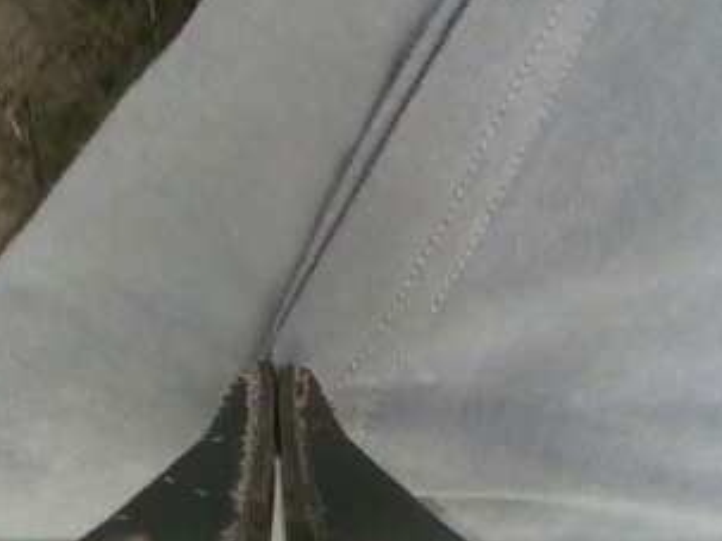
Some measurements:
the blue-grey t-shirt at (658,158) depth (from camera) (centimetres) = 15.3
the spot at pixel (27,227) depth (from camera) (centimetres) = 14.0
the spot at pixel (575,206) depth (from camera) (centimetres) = 15.3
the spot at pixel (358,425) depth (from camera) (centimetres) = 16.0
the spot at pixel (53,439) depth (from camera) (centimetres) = 15.1
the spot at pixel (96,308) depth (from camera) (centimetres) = 14.6
